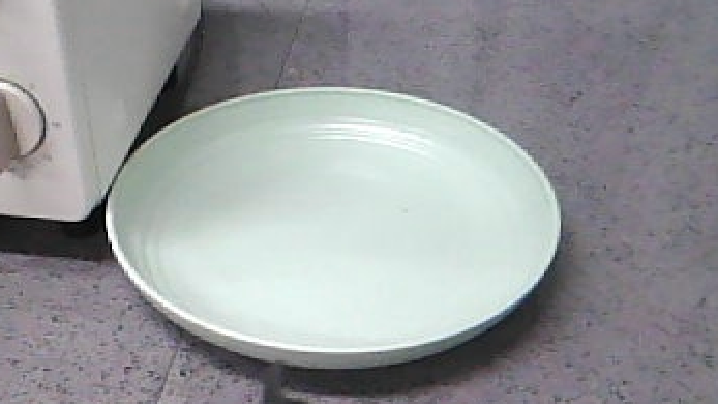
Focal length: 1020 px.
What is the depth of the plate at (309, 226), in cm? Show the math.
Real span ≈ 18.9 cm
Opposite edges: (108, 227), (559, 227)
Span in the image = 559 − 108 = 451 px
Distance = focal length × real span ÷ span in the image = 1020 × 18.9 ÷ 451 = 42.7 cm
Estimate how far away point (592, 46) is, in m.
0.61
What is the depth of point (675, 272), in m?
0.44
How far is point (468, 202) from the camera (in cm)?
47.2
